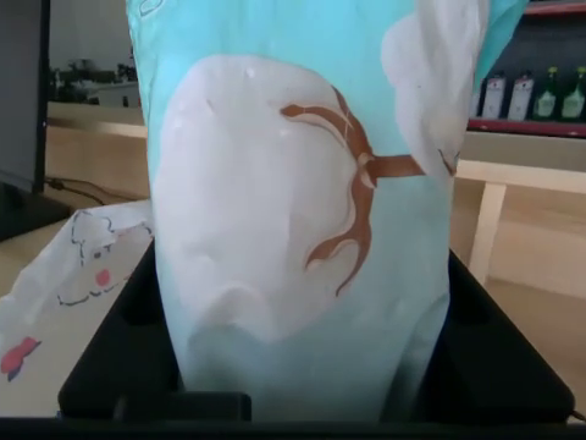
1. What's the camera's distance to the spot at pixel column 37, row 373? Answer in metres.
0.247
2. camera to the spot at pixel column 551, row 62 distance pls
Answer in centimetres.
158.4
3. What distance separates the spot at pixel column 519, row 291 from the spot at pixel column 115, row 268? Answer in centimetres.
48.0
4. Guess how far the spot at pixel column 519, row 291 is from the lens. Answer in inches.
20.7
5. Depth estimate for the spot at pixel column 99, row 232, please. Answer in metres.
0.290
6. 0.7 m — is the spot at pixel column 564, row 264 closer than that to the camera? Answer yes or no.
Yes.
